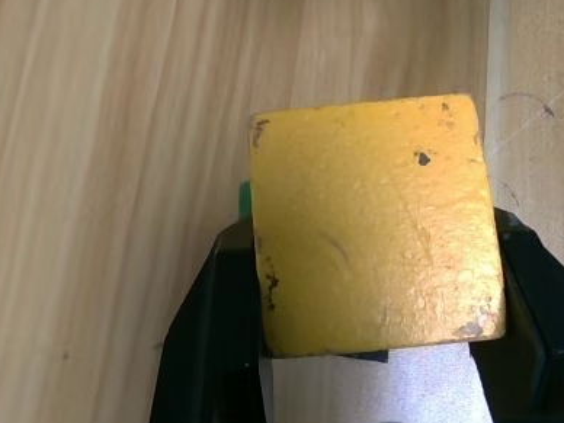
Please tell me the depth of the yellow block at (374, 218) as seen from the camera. About 9.4cm.
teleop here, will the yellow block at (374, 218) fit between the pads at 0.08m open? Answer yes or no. Yes.
